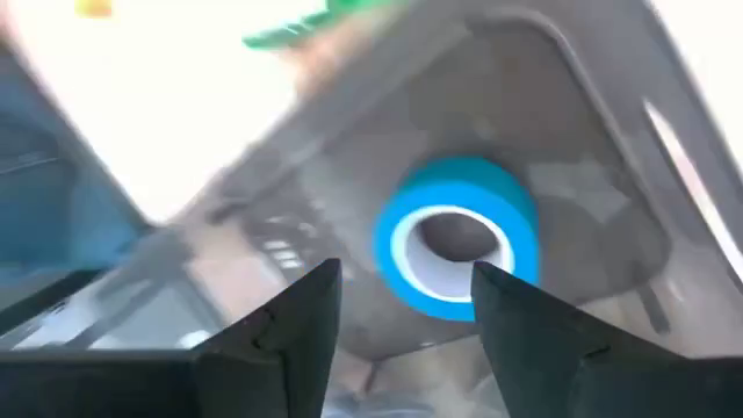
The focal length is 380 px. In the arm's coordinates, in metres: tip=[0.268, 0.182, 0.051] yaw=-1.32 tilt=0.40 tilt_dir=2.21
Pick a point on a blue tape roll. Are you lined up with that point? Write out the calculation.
Blue tape roll: at (466, 186)
Where the gripper would land: (435, 218)
Offset right in the image ≈ 0.009 m
Offset up in the image ≈ 0.014 m
Image right, in the arm's axes = (cos(yaw), sin(yaw)) = (cos(-1.32), sin(-1.32)) = (0.248, -0.969)
Image up, in the arm's axes = (-sin(yaw), cos(yaw)) = (0.969, 0.248)
Move = offset right × image right + offset up × image up = 0.009 × (0.248, -0.969) + 0.014 × (0.969, 0.248) = (0.016, -0.005) m
Target = tip + move = (0.268, 0.182) + (0.016, -0.005) = (0.284, 0.177) m
Length of the move = √(0.016² + (-0.005)²) = 0.017 m
Lined up (within 0.02 m)? 0.017 < 0.02, so yes
